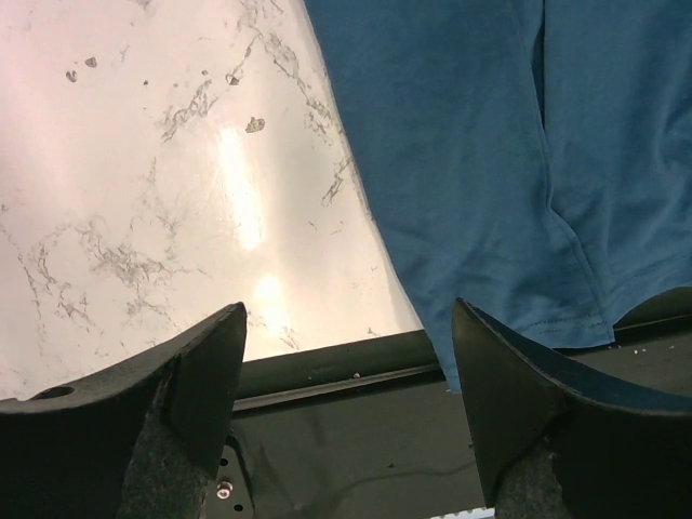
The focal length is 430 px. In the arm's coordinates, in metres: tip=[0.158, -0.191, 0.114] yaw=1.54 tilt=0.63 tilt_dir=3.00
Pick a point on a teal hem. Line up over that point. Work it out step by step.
Teal hem: at (519, 142)
Where the gripper would land: (334, 247)
Offset right in the picture ≈ 0.103 m
Offset up in the picture ≈ 0.060 m
Picture right, in the arm's axes = (cos(yaw), sin(yaw)) = (cos(1.54), sin(1.54)) = (0.031, 1.000)
Picture up, in the arm's axes = (-sin(yaw), cos(yaw)) = (-1.000, 0.031)
Move = offset right × picture right + offset up × picture up = 0.103 × (0.031, 1.000) + 0.060 × (-1.000, 0.031) = (-0.057, 0.105) m
New position = tip + move = (0.158, -0.191) + (-0.057, 0.105) = (0.101, -0.086) m
Length of the move = √((-0.057)² + 0.105²) = 0.119 m
Lined up before the move (within 0.02 m)? 0.119 ≥ 0.02, so no
